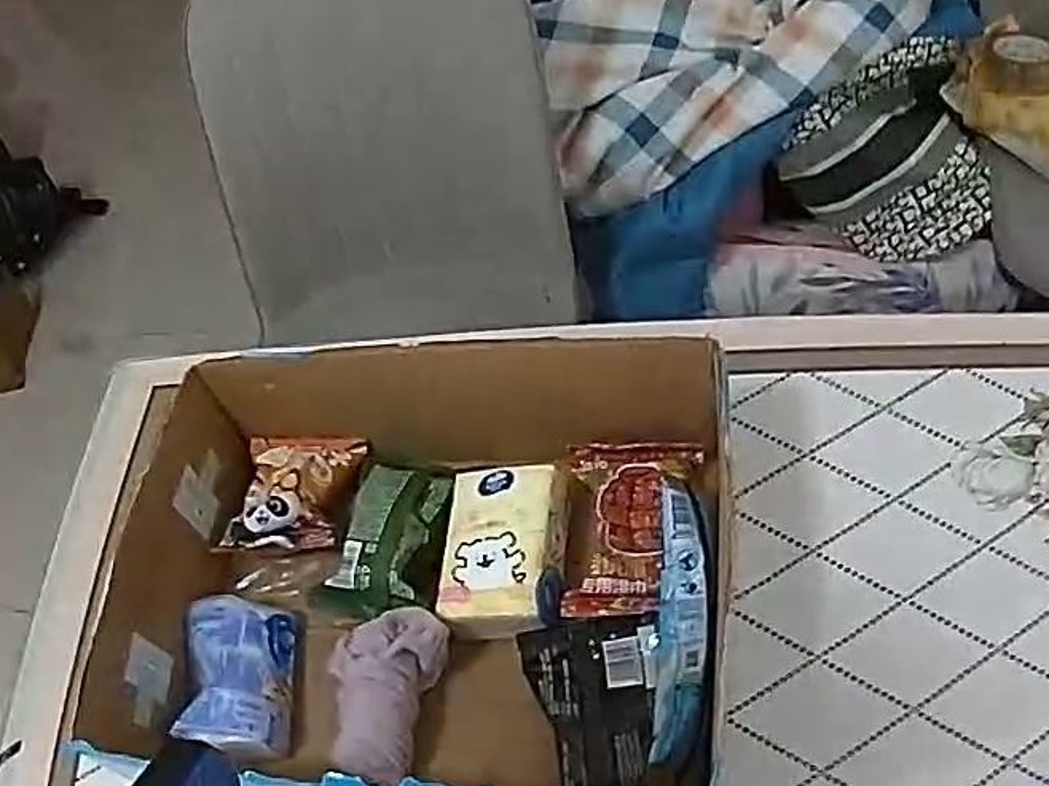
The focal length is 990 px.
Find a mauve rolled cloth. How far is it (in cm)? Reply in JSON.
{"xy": [385, 679], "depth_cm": 49.2}
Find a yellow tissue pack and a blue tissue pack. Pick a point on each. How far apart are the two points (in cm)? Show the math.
Yellow tissue pack: pixel (501, 547), depth ≈ 52.0 cm
Blue tissue pack: pixel (241, 675), depth ≈ 50.0 cm
Offset across the image ≈ 16.1 cm
Depth offset = 52.0 - 50.0 = 2.0 cm
Distance = sqrt(offset across the image^2 + depth offset^2) = sqrt(16.1^2 + 2.0^2) = 16.2 cm
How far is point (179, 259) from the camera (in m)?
1.790
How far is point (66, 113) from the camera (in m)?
2.183
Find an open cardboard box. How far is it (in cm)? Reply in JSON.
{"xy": [724, 504], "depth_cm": 45.2}
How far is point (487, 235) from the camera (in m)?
1.020
